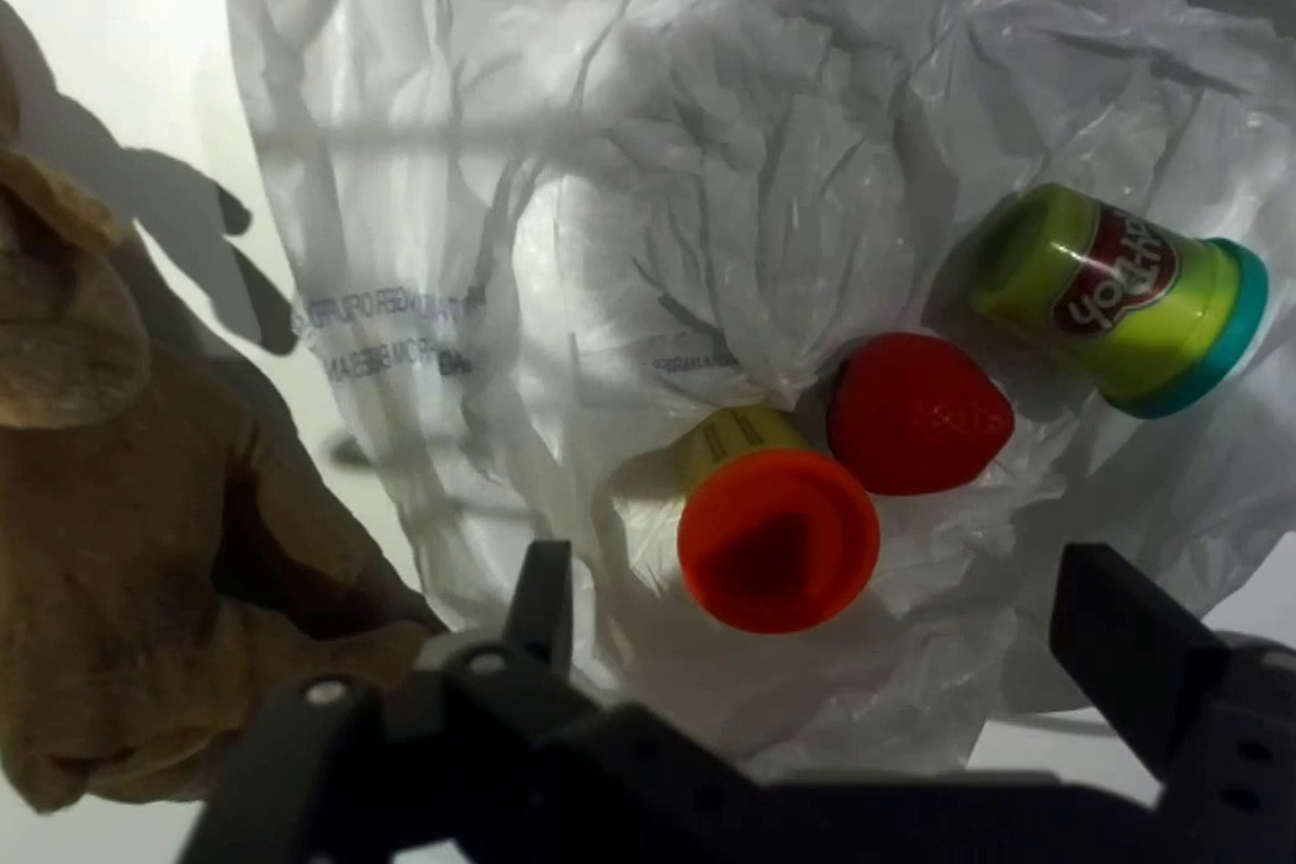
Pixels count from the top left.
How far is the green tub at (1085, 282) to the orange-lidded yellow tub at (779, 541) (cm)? Roughly 9.9 cm
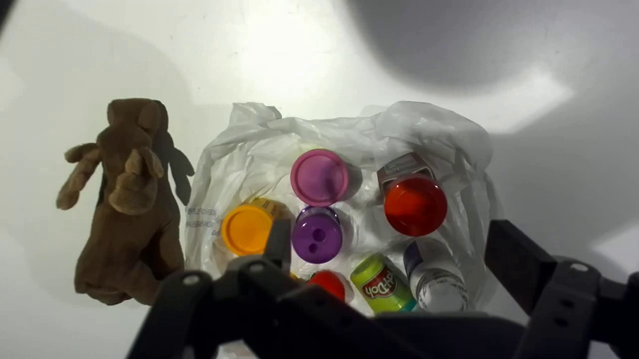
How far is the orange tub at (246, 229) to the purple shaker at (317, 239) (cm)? Roughly 6.7 cm
